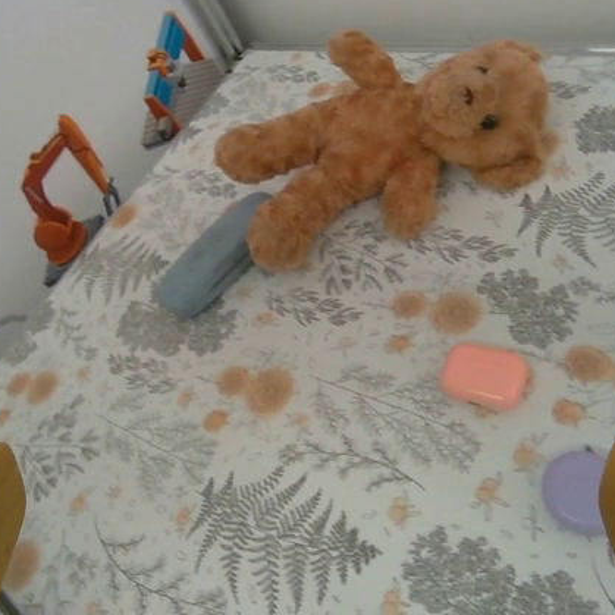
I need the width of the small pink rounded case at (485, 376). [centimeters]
5.8 centimeters.

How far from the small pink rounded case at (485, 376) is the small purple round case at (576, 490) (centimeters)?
9.4 centimeters.

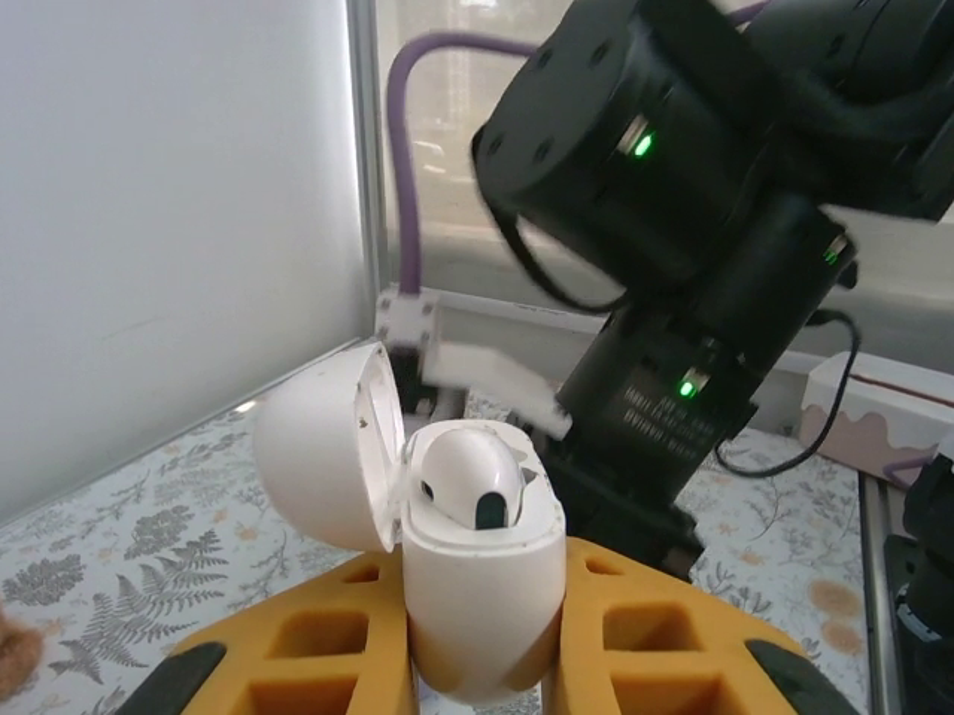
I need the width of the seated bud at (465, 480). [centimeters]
1.3 centimeters.

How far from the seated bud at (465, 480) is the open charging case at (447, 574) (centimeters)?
1.0 centimeters.

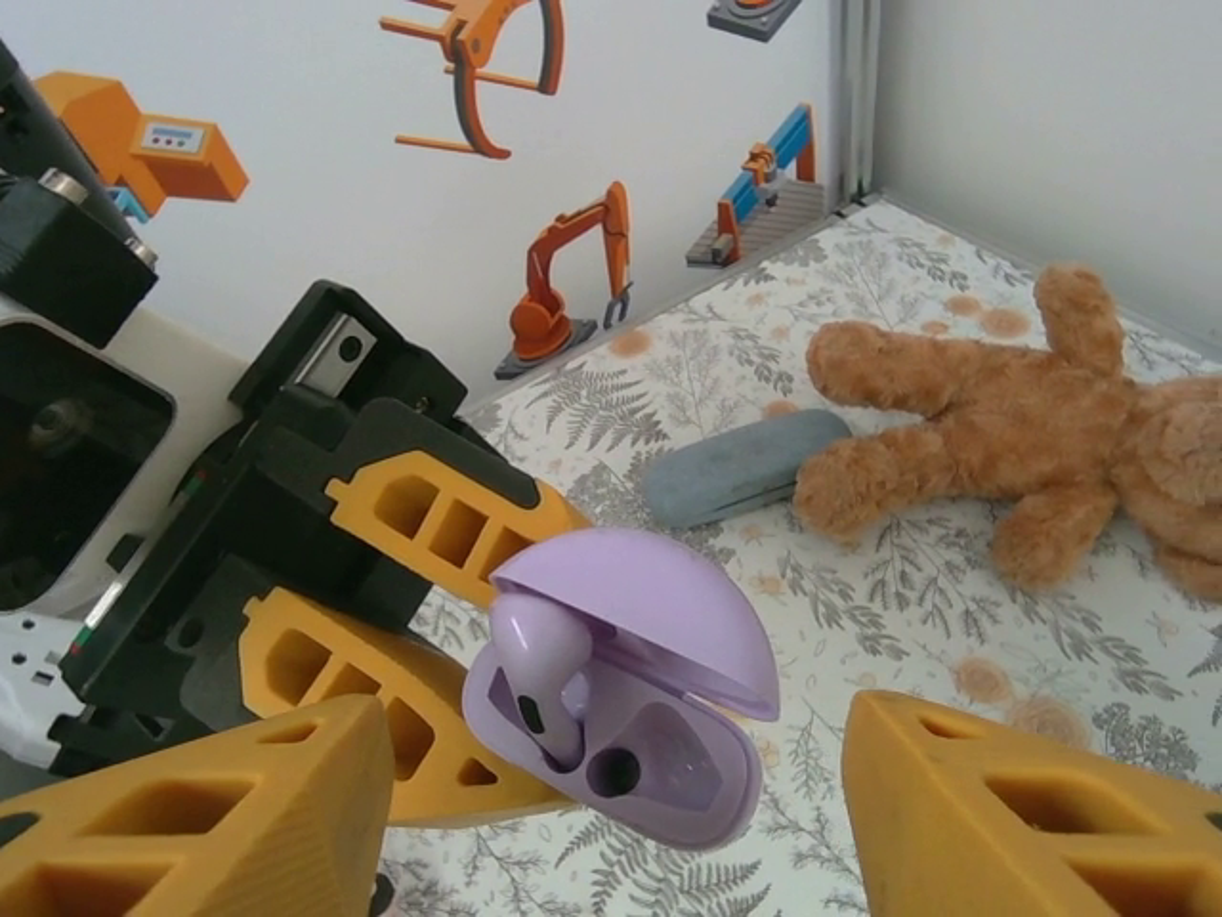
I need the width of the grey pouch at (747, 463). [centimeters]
6.2 centimeters.

